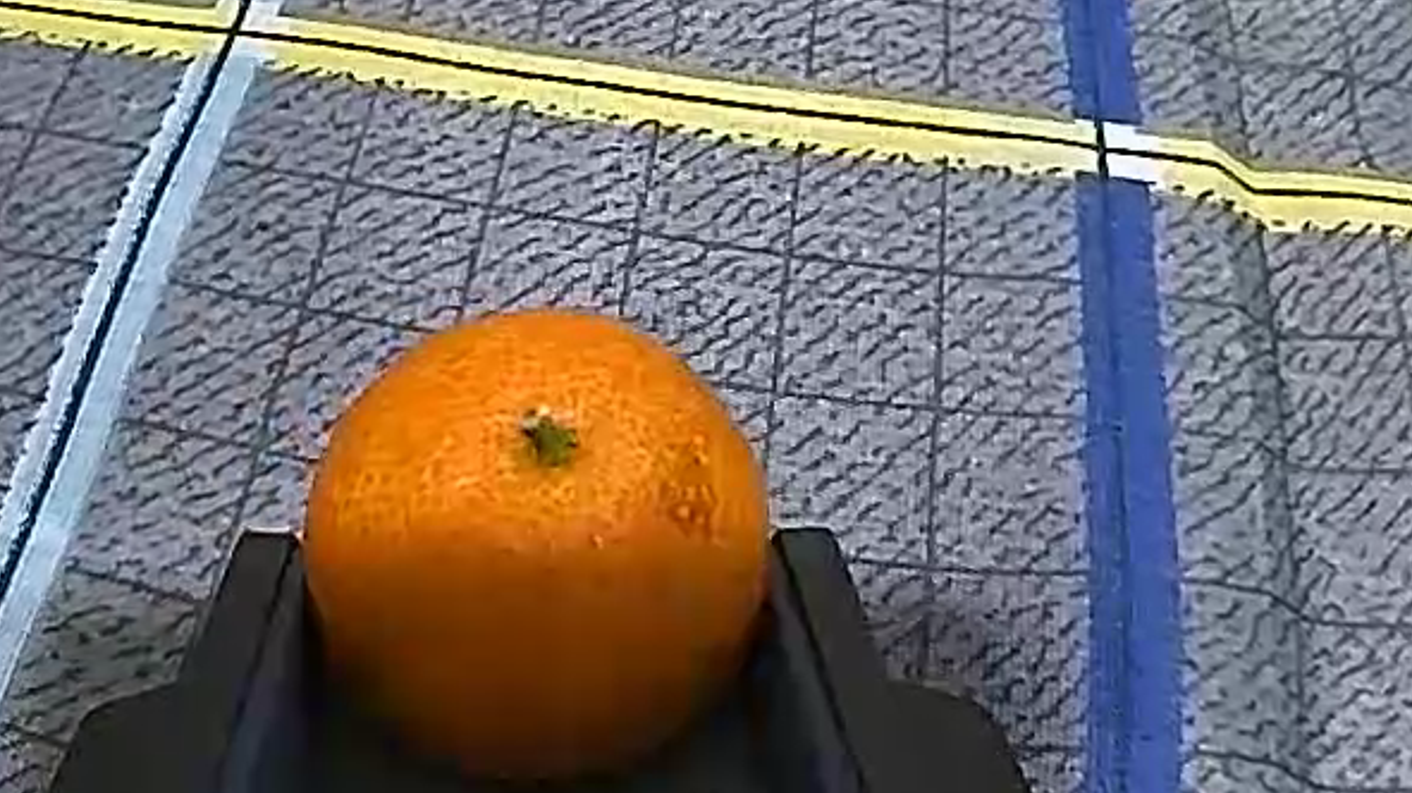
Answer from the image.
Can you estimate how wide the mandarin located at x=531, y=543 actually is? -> About 3.5 cm
